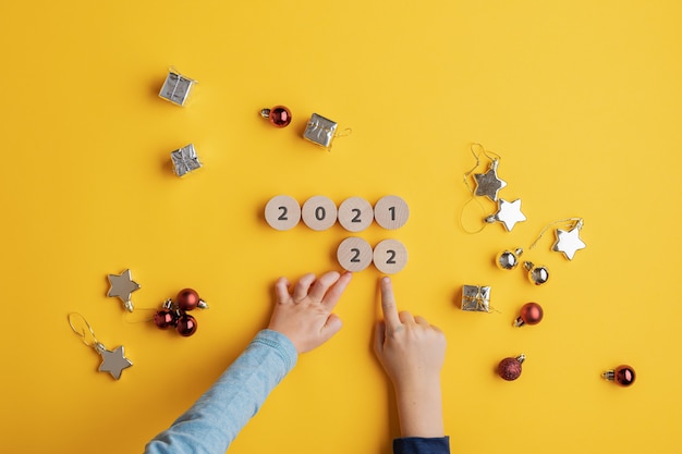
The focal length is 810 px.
depth of the silver star ornament near x=123, y=287: 78 cm
sensor-to-point x=197, y=28 distance: 78 cm
measured depth of point x=99, y=220: 78 cm
distance between the silver star ornament near x=123, y=287 and point x=197, y=28: 26 cm
point x=22, y=52 depth value: 78 cm
point x=571, y=47 depth: 81 cm
point x=99, y=220 distance from point x=571, y=47: 49 cm
